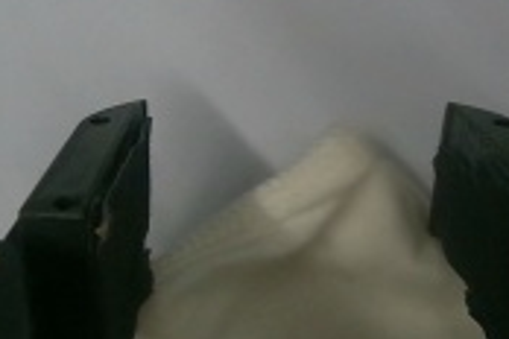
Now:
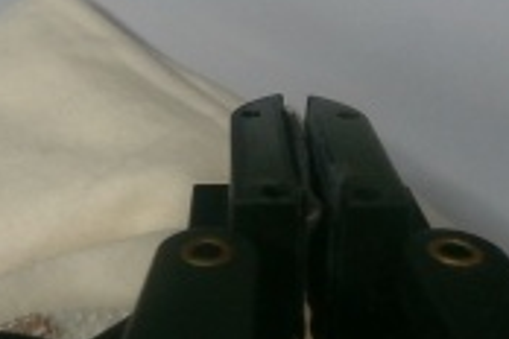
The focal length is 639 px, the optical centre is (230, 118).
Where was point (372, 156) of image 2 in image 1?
on the gripper
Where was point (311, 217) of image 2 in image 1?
on the gripper
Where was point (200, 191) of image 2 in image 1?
on the gripper
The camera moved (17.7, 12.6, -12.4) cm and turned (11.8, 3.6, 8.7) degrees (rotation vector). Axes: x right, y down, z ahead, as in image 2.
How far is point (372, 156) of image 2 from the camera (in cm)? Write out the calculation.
In image 1: it moves with the camera, so can't triangulate
Estimated depth ≈ 8.8 cm
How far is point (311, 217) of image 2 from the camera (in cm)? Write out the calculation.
In image 1: it moves with the camera, so can't triangulate
Estimated depth ≈ 8.5 cm
